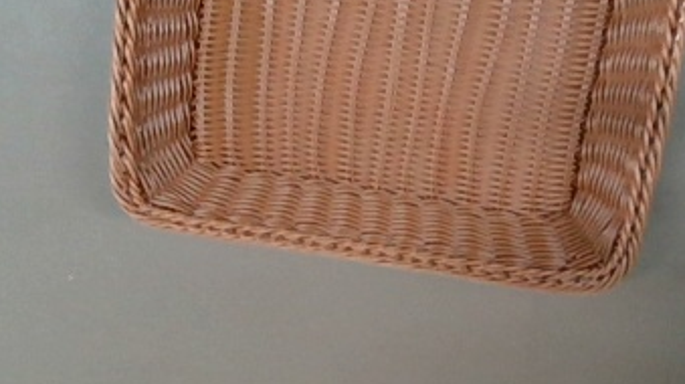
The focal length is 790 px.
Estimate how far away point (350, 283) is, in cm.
57.6
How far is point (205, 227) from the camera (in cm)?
51.2
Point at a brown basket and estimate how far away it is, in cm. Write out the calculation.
Pixel: (407, 61)
Edges: (117, 16), (670, 105)
Size in the image = sqrt((670 - 117)^2 + (105 - 16)^2) = 560 px
Physical size: about 34.4 cm
Distance from the camera = focal length * physical size / size in the image = 790 * 34.4 / 560 = 48.5 cm
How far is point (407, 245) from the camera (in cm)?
51.9
